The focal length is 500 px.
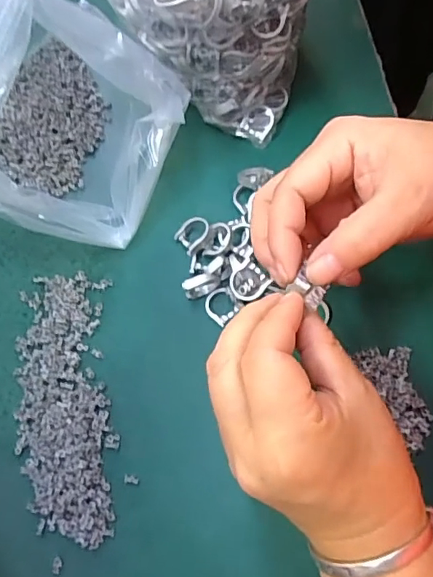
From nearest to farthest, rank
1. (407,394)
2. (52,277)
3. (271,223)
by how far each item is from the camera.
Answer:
(271,223), (407,394), (52,277)

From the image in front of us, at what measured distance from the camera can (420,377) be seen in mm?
302

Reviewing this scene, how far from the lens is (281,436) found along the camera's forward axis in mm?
177

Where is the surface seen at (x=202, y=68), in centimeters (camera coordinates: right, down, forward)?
(-0.9, -14.3, 33.1)

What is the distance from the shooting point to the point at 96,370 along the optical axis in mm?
325

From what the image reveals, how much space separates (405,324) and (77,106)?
0.961ft

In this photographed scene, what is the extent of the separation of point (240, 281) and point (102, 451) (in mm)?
135

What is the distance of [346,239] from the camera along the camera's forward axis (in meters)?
0.217

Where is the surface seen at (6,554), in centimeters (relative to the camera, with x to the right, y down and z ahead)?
(-12.3, 15.6, 29.0)

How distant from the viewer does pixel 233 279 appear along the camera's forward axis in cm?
31.6

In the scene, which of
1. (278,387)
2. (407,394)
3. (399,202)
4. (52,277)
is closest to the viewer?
(278,387)

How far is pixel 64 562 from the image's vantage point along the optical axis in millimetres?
287

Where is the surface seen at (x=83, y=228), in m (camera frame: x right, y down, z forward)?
(-0.084, -0.038, 0.320)

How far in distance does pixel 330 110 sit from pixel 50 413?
1.007 ft

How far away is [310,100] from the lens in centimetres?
40.0

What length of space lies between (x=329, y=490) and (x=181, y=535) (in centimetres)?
14.7

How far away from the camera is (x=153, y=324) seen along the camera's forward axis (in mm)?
339

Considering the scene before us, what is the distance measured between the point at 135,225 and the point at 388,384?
7.64 inches

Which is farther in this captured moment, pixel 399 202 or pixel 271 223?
pixel 271 223

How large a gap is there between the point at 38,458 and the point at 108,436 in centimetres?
4.4

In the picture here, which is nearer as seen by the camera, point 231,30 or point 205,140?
point 231,30

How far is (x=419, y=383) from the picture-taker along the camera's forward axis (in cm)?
30.0
